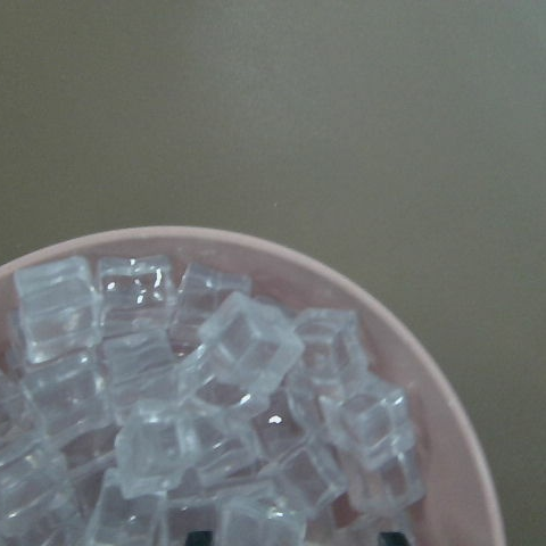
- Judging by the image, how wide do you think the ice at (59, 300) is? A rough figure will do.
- 1in
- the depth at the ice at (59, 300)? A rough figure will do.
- 7in
